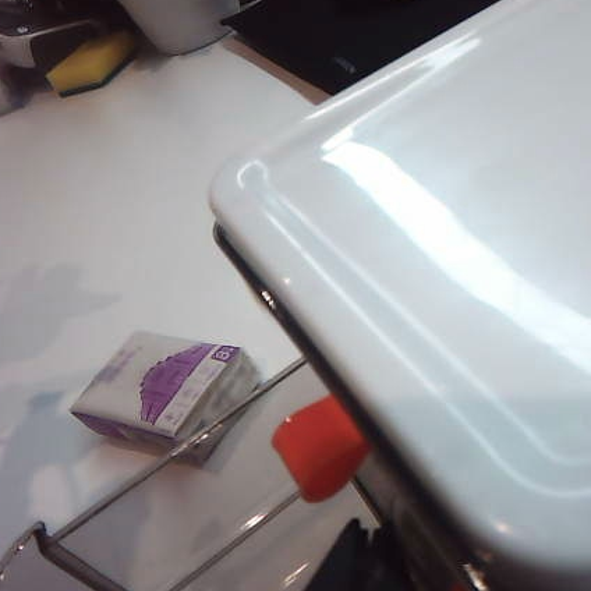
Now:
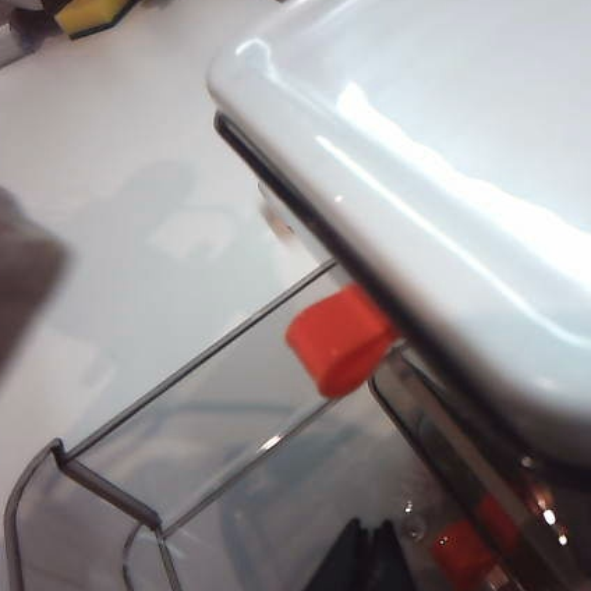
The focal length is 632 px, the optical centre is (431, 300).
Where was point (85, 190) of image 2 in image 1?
[69, 250]
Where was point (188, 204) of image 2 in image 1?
[172, 268]
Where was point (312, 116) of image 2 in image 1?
[308, 245]
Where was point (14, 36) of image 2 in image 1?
[4, 92]
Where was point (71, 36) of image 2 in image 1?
[61, 94]
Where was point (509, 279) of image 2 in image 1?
[478, 423]
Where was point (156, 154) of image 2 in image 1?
[142, 217]
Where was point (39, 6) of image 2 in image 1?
[32, 63]
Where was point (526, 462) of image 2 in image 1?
[490, 587]
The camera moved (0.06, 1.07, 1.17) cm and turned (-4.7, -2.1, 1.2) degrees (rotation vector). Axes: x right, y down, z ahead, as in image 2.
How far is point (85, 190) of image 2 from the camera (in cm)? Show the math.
Match in image 1: (69, 250)
Lens distortion: small
Without the rotation = (69, 250) rotated by (4.7, 2.1, -1.2) degrees = (94, 206)
Disparity in y = 206 - 190 = 16 px
Pixels from centre = 206 - 300 = -94 px
Depth = (focal length * move down - pixels from centre * move ahead) / disparity = (632 * 1.07 - (-94) * 1.17) / 16 = (676.24 - (-109.98)) / 16 = 786.22 / 16 = 49.1 cm
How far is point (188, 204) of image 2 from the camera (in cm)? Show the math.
Match in image 1: (172, 268)
Lens distortion: small
Without the rotation = (172, 268) rotated by (4.7, 2.1, -1.2) degrees = (196, 222)
Disparity in y = 222 - 204 = 18 px
Pixels from centre = 222 - 300 = -78 px
Depth = (focal length * move down - pixels from centre * move ahead) / disparity = (632 * 1.07 - (-78) * 1.17) / 18 = (676.24 - (-91.26)) / 18 = 767.5 / 18 = 42.6 cm
